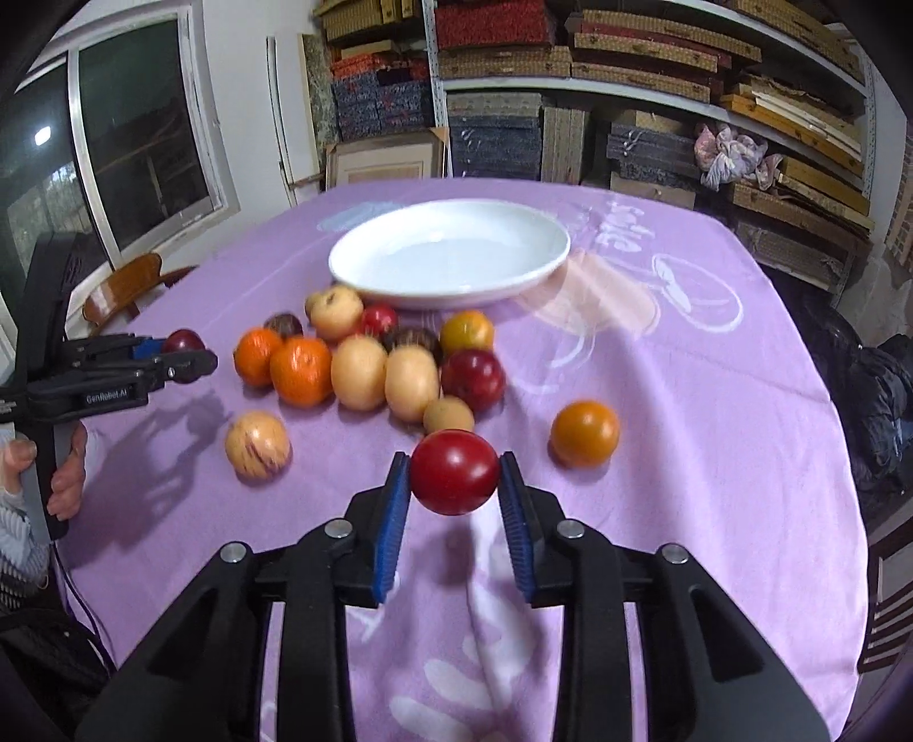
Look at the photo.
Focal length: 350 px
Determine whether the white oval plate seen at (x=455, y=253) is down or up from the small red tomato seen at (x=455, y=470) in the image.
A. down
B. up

B

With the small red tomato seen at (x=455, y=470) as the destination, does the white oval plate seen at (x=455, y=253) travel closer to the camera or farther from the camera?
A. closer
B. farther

A

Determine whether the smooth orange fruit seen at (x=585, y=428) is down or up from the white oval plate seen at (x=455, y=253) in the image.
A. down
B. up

A

